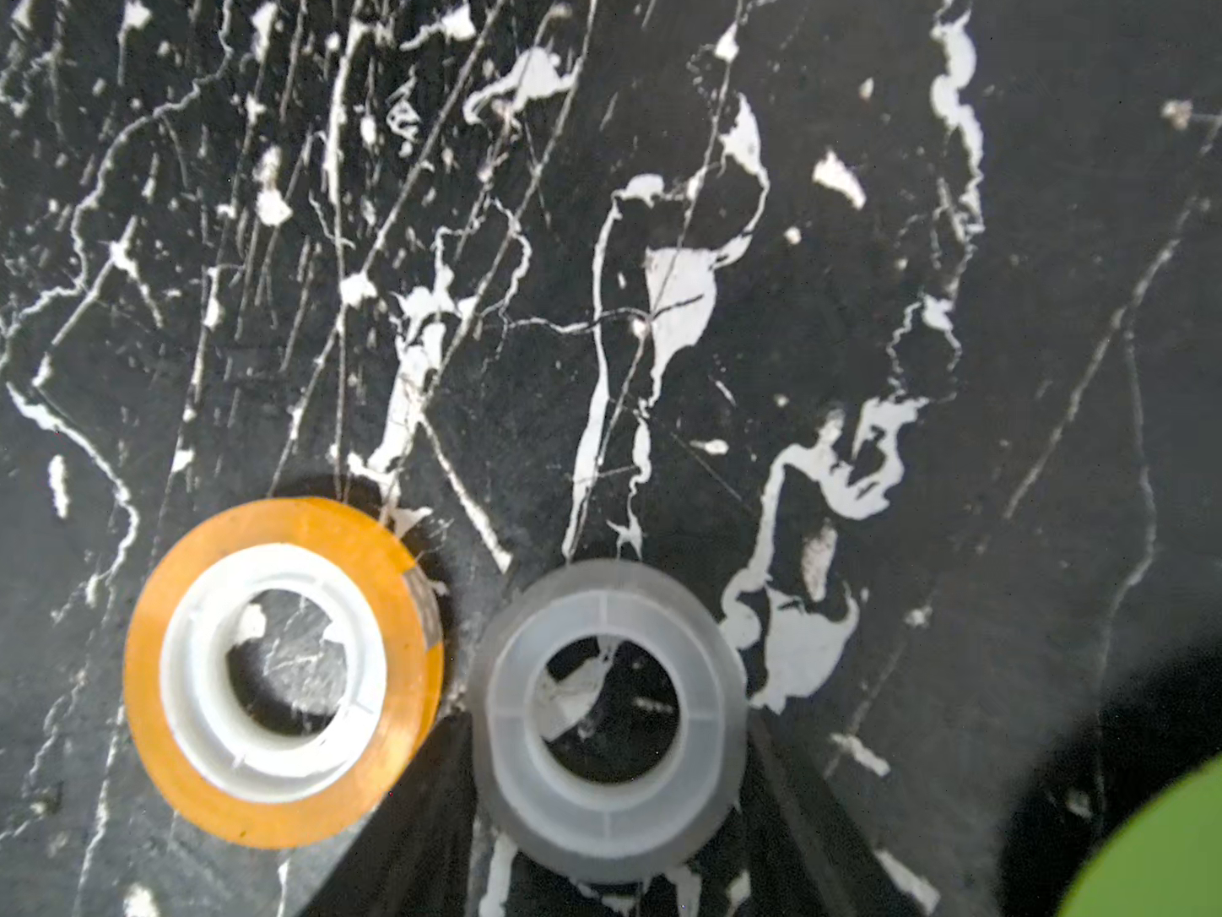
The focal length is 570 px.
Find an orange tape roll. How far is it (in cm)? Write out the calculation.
Location: (273, 790)
Opposite edges: (125, 673), (442, 673)
Size in the image = 442 - 125 = 317 px
Real size: about 5.5 cm
Depth = focal length * real size / size in the image = 570 * 5.5 / 317 = 9.9 cm
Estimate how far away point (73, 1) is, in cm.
11.6
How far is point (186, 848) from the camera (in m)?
0.104
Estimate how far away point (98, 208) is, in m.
0.113
